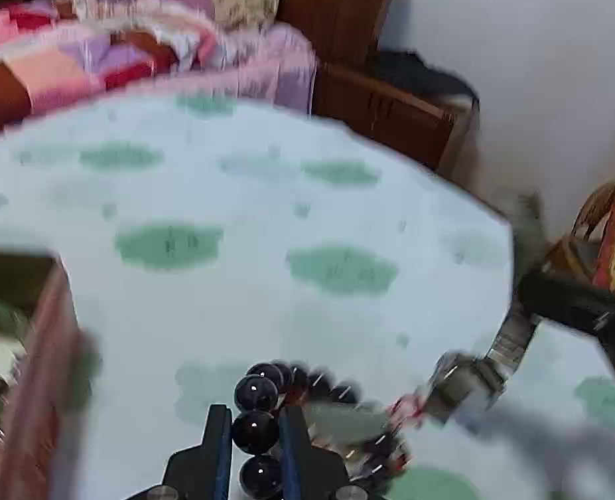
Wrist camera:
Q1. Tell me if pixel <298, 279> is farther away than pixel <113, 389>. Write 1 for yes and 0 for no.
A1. 1

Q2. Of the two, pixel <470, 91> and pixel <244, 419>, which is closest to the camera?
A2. Pixel <244, 419> sits closer.

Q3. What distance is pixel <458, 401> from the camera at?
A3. That's 17.2 centimetres.

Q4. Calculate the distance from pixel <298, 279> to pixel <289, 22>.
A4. approx 156.4 centimetres

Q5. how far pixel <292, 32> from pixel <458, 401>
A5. My estimate is 158.2 centimetres.

